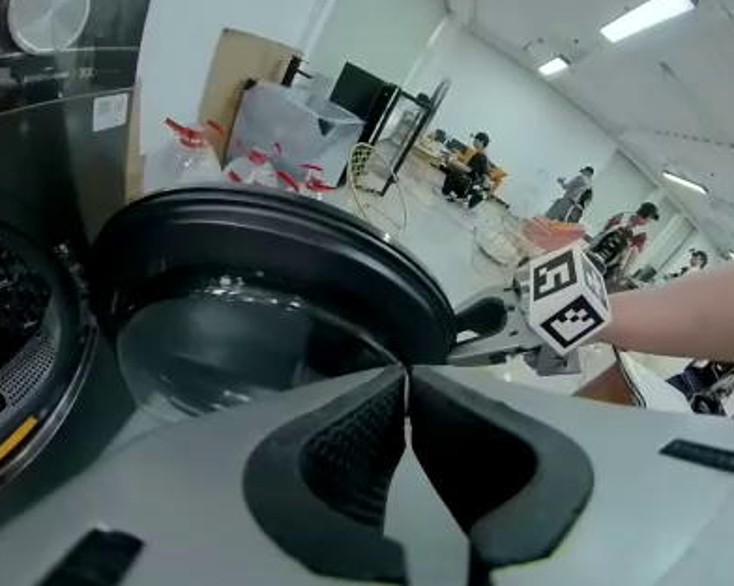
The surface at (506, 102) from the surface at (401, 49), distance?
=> 243 cm
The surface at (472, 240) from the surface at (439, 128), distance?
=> 280 cm
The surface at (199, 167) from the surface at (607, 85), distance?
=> 490 cm
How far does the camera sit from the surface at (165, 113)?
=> 88 cm
